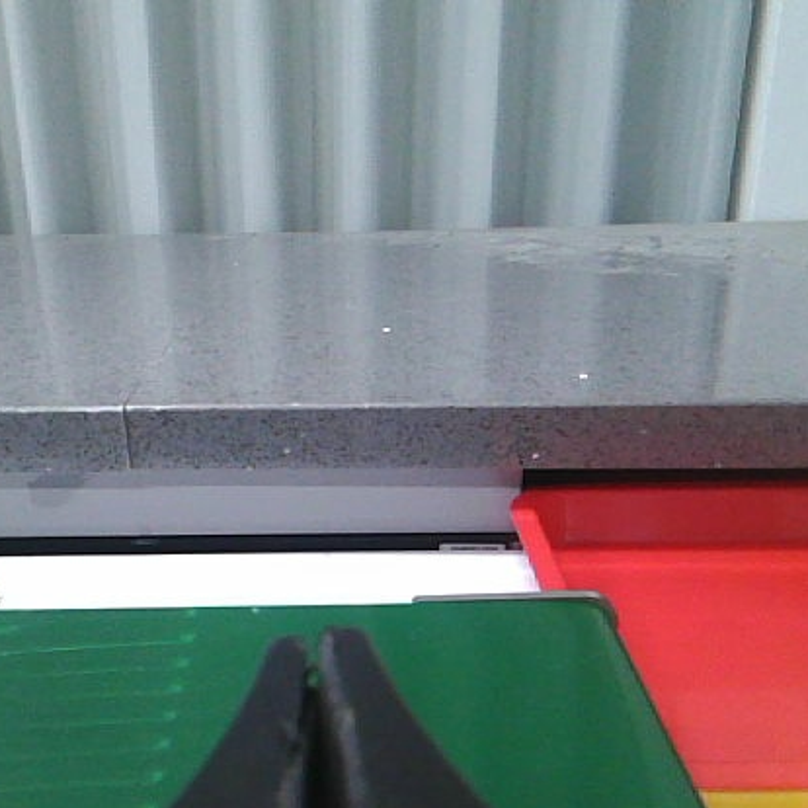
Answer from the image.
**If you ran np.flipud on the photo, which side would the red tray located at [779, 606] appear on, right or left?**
Right

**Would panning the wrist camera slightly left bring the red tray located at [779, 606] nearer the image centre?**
No

